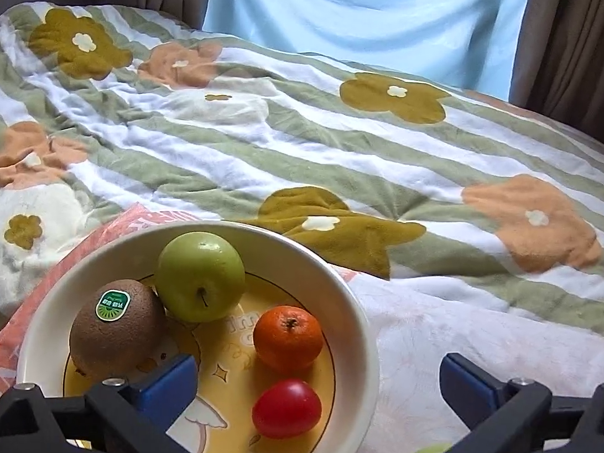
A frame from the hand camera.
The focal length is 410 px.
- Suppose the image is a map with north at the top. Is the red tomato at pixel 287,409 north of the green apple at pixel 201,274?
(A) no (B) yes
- A
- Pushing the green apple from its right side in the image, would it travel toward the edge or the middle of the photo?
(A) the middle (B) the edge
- B
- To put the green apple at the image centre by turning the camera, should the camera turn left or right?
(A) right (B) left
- B
